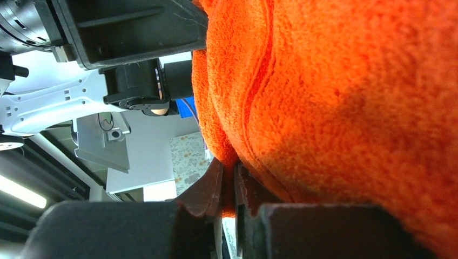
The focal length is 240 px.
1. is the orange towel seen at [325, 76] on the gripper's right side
Yep.
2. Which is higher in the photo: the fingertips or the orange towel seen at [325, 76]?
The orange towel seen at [325, 76].
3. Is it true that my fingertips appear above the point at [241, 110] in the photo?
Nope.
